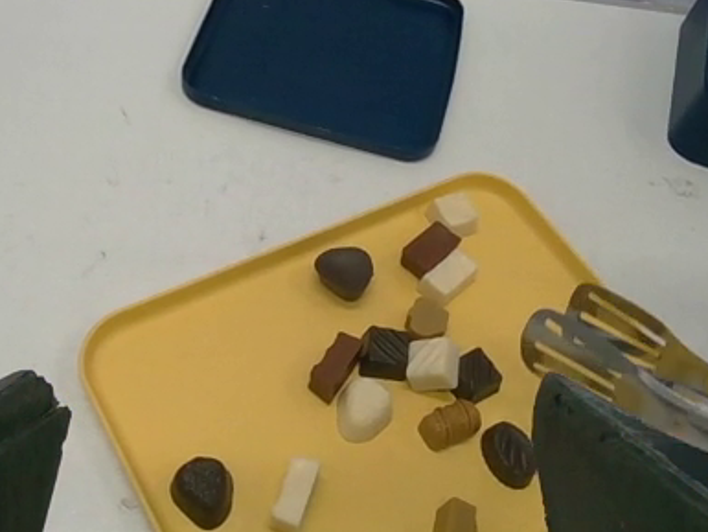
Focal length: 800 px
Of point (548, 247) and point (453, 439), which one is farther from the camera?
point (548, 247)

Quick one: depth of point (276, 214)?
19.9 inches

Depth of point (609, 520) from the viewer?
4.3 inches

